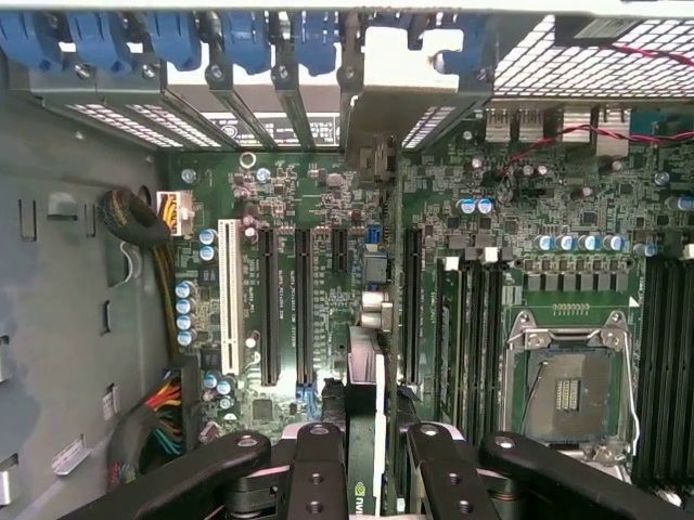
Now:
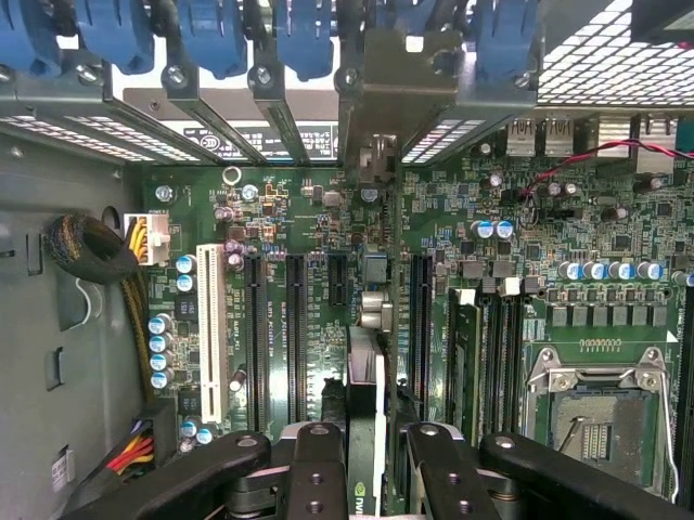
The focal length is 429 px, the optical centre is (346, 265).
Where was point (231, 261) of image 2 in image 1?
[247, 233]
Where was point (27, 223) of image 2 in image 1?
[85, 194]
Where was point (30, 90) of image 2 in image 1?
[106, 84]
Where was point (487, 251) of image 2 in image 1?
[470, 226]
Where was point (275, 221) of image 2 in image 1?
[285, 200]
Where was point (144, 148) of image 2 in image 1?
[177, 134]
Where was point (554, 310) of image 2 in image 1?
[529, 277]
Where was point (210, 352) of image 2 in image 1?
[229, 313]
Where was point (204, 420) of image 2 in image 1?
[224, 372]
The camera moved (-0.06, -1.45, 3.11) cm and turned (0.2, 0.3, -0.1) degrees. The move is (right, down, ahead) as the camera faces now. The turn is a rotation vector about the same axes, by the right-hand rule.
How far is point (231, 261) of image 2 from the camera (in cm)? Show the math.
Match in image 1: (247, 233)
Lens distortion: small
With the camera's turn undone = (247, 233) rotated by (-0.2, -0.3, 0.1) degrees = (245, 234)
Parallax in y = 234 - 261 = -27 px
Pixels from centre = 234 - 265 = -31 px
Depth = (focal length * move down - pixels from centre * move ahead) / parallax = (429 * (-1.45) - (-31) * 3.11) / (-27) = (-622.05 - (-96.41)) / (-27) = -525.64 / (-27) = 19.5 cm
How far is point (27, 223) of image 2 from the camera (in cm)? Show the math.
Match in image 1: (85, 194)
Lens distortion: small
With the camera's turn undone = (85, 194) rotated by (-0.2, -0.3, 0.1) degrees = (82, 195)
Parallax in x = 82 - 27 = 55 px
Pixels from centre = 82 - 346 = -264 px
Depth = (focal length * move right - pixels from centre * move ahead) / parallax = (429 * (-0.06) - (-264) * 3.11) / 55 = (-25.74 - (-821.04)) / 55 = 795.3 / 55 = 14.5 cm
